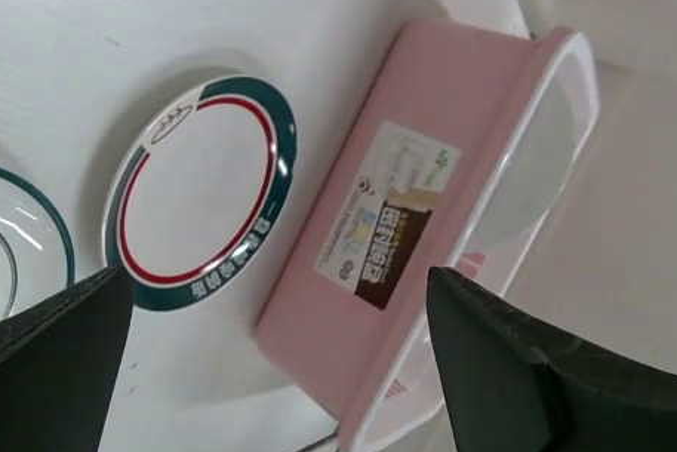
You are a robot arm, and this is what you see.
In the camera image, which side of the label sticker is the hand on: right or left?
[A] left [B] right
[A] left
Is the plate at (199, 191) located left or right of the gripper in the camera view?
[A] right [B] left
[B] left
